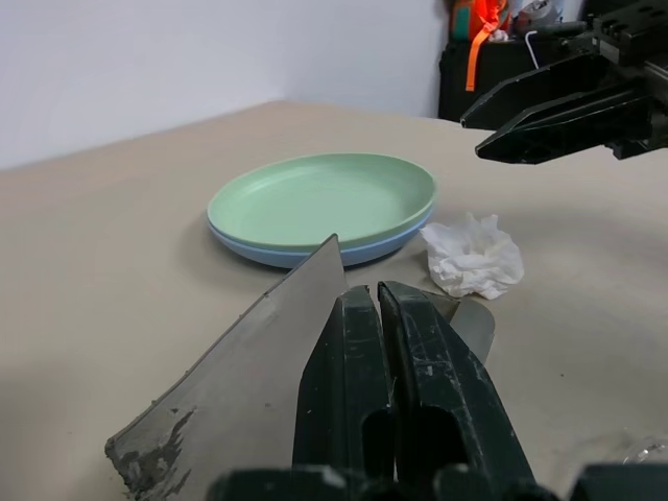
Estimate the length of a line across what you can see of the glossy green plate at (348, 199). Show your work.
Actual size: about 18.1 cm
Endpoints: (207, 208), (433, 195)
Apparent size = sqrt((433 - 207)^2 + (208 - 195)^2) = 226 px
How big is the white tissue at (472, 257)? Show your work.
Actual size: about 5.2 cm
Endpoints: (429, 270), (515, 246)
Apparent size = sqrt((515 - 429)^2 + (270 - 246)^2) = 89 px
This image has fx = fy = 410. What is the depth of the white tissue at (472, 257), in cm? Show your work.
Distance = focal length * actual size / apparent size = 410 * 5.2 / 89 = 24.0 cm
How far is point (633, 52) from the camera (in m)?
0.17
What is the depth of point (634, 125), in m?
0.19
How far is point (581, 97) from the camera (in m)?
0.19
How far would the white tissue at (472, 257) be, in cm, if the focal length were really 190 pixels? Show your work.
Distance = focal length * actual size / apparent size = 190 * 5.2 / 89 = 11.1 cm
